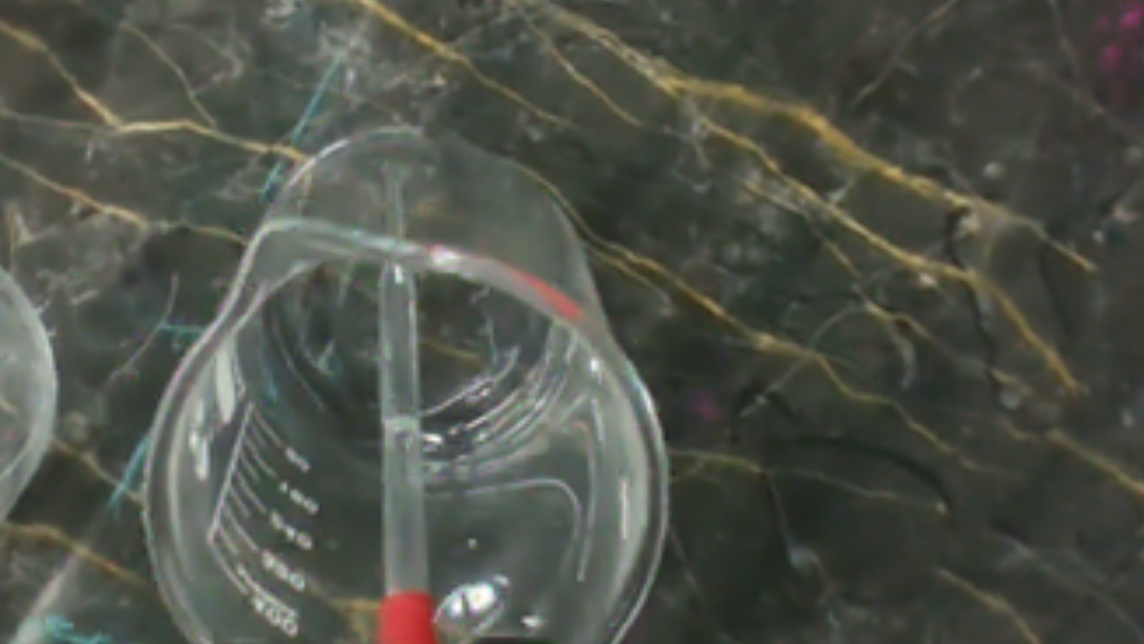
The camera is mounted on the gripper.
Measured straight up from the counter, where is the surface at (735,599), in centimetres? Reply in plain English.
Its height is 0.0 centimeters.
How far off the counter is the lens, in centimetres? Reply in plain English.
It's 34.3 centimeters up.
